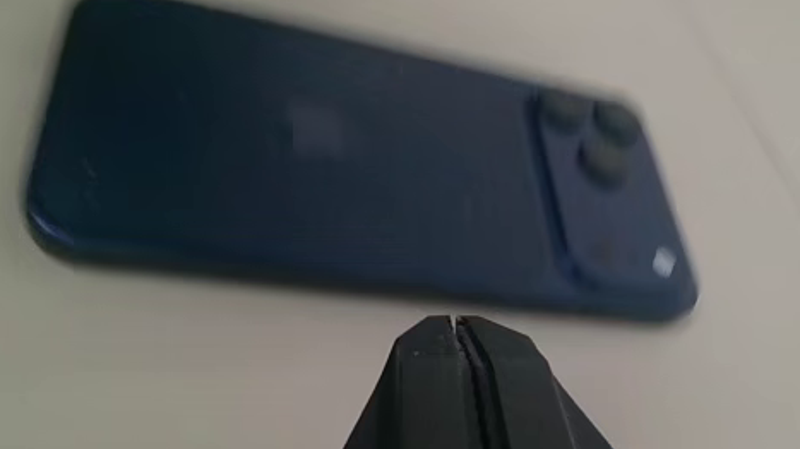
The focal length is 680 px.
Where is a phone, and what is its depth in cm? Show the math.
Pixel: (489, 211)
Edges: (44, 118), (662, 184)
Size in pixels = sqrt((662 - 44)^2 + (184 - 118)^2) = 622 px
Actual size: about 16.2 cm
Distance = focal length * actual size / size in pixels = 680 * 16.2 / 622 = 17.7 cm
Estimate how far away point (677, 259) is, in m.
0.185
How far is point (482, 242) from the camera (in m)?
0.167
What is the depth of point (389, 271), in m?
0.154
